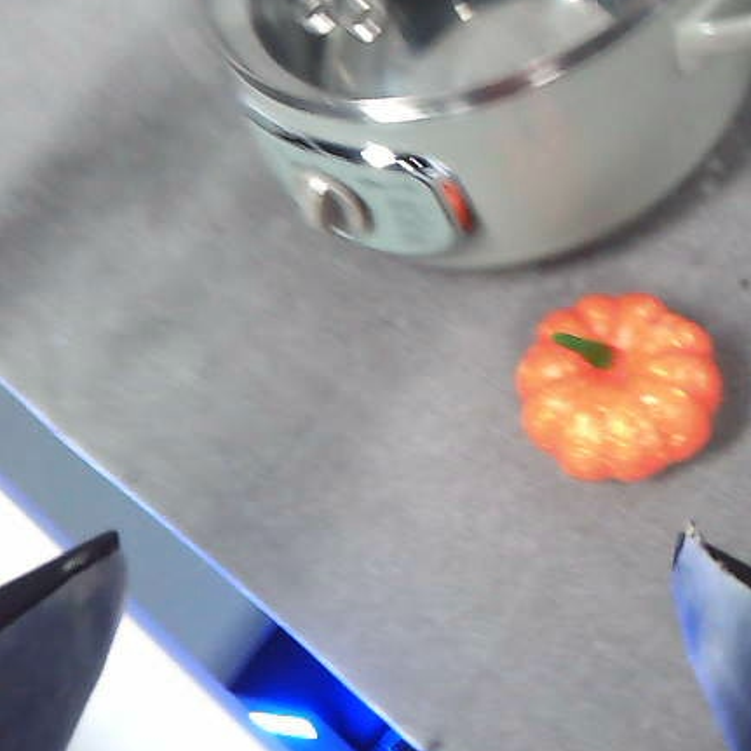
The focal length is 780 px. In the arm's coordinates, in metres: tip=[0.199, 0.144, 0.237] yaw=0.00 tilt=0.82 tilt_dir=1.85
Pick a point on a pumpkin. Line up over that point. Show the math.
Pumpkin: at (619, 385)
Going straight down, the gripper lands at: (543, 671)
Offset right in the picture ≈ 0.042 m
Offset up in the picture ≈ 0.103 m
Picture right, in the arm's axes = (cos(yaw), sin(yaw)) = (cos(0.00), sin(0.00)) = (1.000, 0.000)
Picture up, in the arm's axes = (-sin(yaw), cos(yaw)) = (0.000, 1.000)
Move = offset right * picture right + offset up * picture up = 0.042 * (1.000, 0.000) + 0.103 * (0.000, 1.000) = (0.042, 0.103) m
Target = tip + move = (0.199, 0.144) + (0.042, 0.103) = (0.241, 0.247) m
Distance to move = sqrt(0.042^2 + 0.103^2) = 0.111 m
Already lined up (within 0.02 m)? 0.111 >= 0.02, so no
